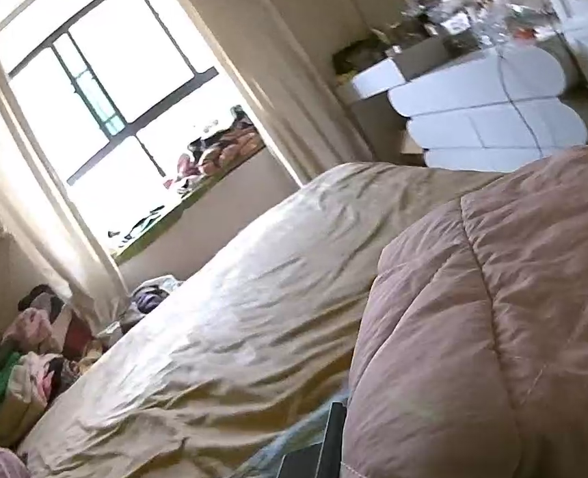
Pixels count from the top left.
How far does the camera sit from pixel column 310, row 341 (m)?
about 0.573 m

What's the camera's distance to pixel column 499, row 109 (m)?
about 1.348 m

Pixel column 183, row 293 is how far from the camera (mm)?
about 1417 mm

